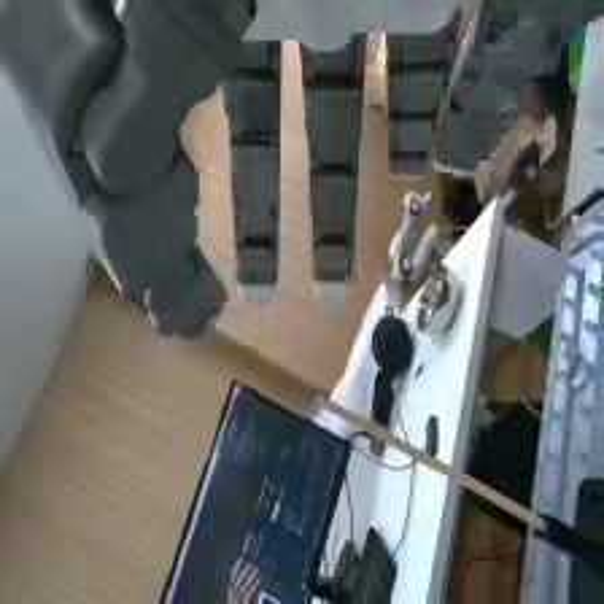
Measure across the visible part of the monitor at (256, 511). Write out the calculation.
Real span ≈ 32.3 cm
Endpoints: (197, 492), (325, 534)
Apparent span = √((325 − 197)² + (534 − 492)²) = 135 px
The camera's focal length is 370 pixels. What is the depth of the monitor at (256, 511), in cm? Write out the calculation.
Distance = focal length × real span ÷ apparent span = 370 × 32.3 ÷ 135 = 88.5 cm
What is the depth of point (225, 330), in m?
2.55
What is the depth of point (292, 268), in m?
2.72
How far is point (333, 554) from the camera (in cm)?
104.3
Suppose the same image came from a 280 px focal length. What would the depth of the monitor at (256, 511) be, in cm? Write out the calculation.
Distance = focal length × real span ÷ apparent span = 280 × 32.3 ÷ 135 = 67.0 cm
